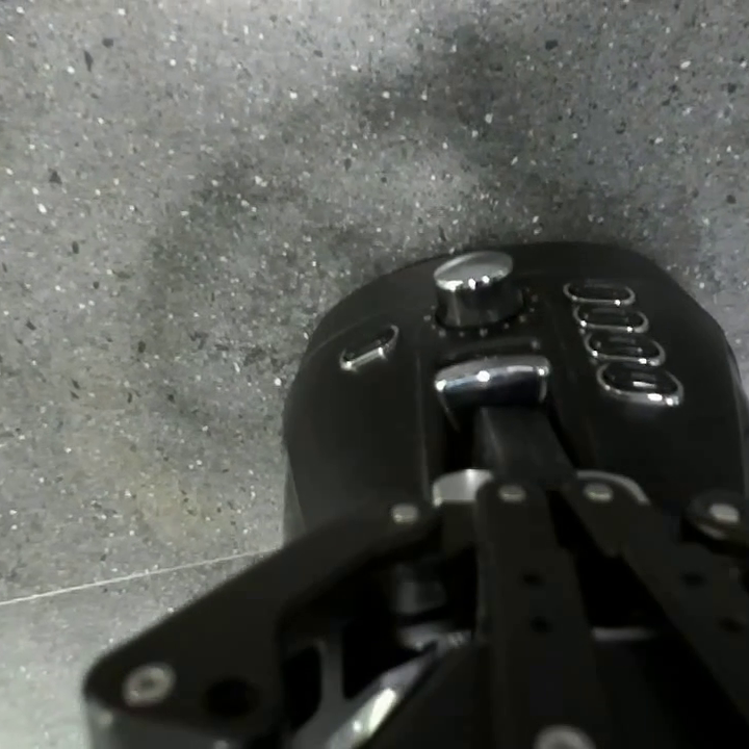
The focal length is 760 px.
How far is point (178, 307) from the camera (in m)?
0.298
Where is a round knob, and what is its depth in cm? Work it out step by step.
Pixel: (475, 289)
Opposite edges: (437, 292), (514, 286)
Apparent size = sqrt((514 - 437)**2 + (292 - 286)**2) = 77 px
True size ~ 2.2 cm
Distance from the camera = focal length * true size / apparent size = 760 * 2.2 / 77 = 21.7 cm
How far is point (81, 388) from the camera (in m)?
0.318
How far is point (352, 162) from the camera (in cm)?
26.9
